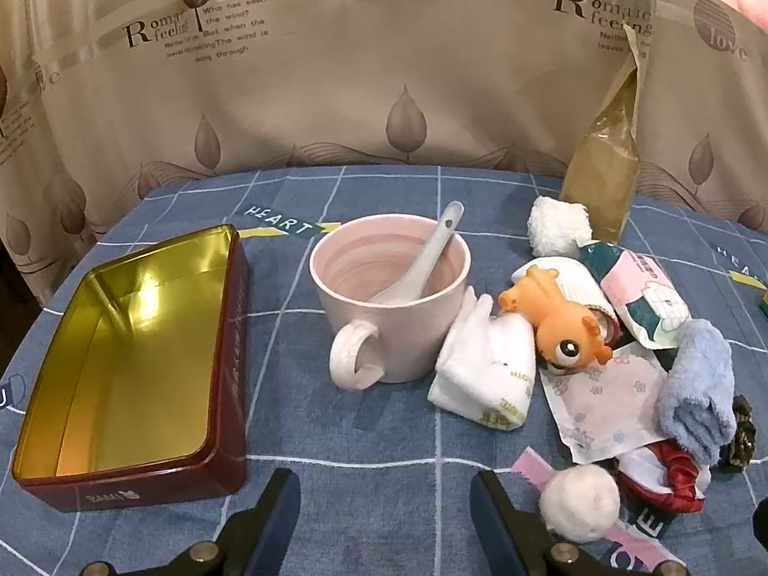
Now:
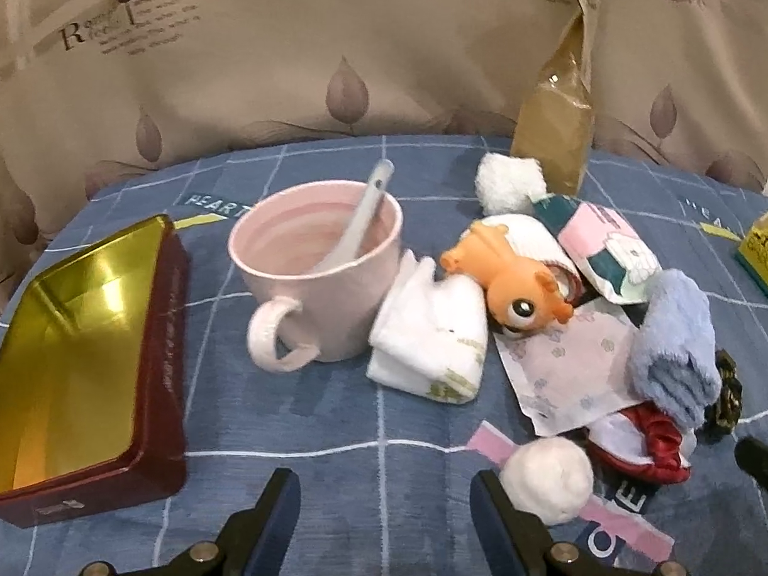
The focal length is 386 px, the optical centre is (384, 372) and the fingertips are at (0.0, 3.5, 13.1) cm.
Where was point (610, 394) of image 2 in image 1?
[639, 430]
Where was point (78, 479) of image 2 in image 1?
[141, 472]
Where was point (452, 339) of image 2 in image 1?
[506, 372]
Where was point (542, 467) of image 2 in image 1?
[578, 491]
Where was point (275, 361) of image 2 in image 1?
[352, 380]
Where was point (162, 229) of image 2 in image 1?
[230, 239]
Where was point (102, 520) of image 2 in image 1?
[154, 513]
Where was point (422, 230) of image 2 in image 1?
[476, 265]
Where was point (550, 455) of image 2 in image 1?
[585, 481]
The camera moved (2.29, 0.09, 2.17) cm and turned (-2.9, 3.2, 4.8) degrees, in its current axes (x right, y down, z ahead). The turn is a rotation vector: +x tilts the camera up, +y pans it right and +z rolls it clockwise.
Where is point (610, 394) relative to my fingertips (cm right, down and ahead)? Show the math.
Same point in image 1: (639, 430)
Lens distortion: too large to triangulate
Depth by eye ≈ 17.9 cm
Right of the camera ≈ 12.0 cm
Down from the camera ≈ 1.2 cm
From the fingertips = (right, down, depth) - fingertips = (12.0, 1.2, 17.9) - (0.0, 3.5, 13.1) = (12.0, -2.3, 4.8) cm
Would closing now pinch that exact spot? no
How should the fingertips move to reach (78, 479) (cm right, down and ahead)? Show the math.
Same point in image 1: (141, 472)
Lens distortion: too large to triangulate
Depth by eye ≈ 14.9 cm
Right of the camera ≈ -15.9 cm
Down from the camera ≈ 5.6 cm
From the fingertips = (right, down, depth) - fingertips = (-15.9, 5.6, 14.9) - (0.0, 3.5, 13.1) = (-15.9, 2.1, 1.8) cm
Would closing now pinch that exact spot? no
